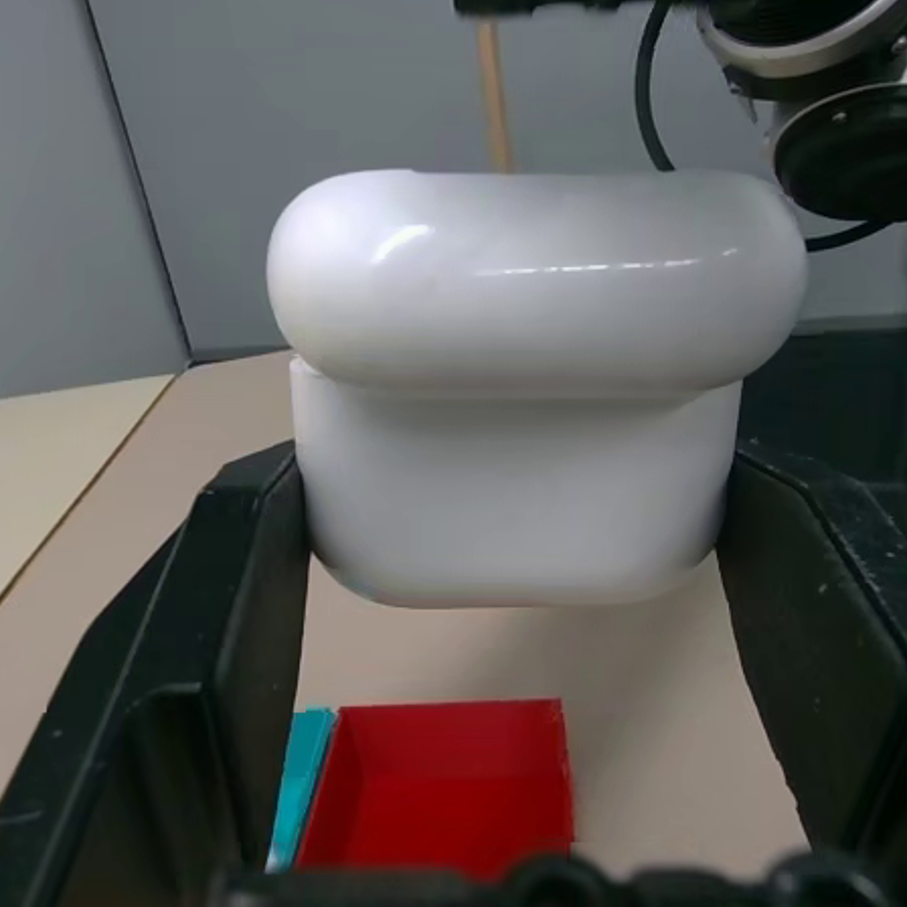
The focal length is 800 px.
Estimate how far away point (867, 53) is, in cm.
24.6
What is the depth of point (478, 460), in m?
0.085
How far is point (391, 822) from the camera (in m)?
0.246
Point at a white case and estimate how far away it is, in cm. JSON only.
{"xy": [533, 411], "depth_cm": 8.2}
